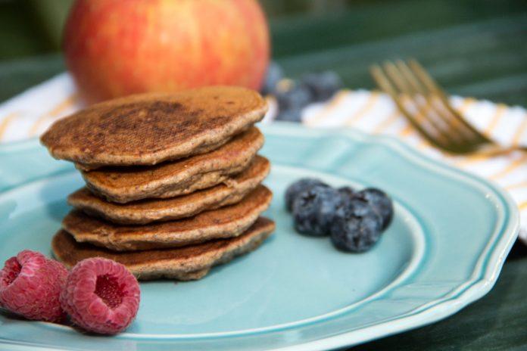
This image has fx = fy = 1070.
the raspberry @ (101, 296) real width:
20 millimeters
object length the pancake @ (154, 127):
66 millimeters
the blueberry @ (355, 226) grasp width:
16 millimeters
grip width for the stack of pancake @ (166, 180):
59 millimeters
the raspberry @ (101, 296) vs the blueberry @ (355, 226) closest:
The raspberry
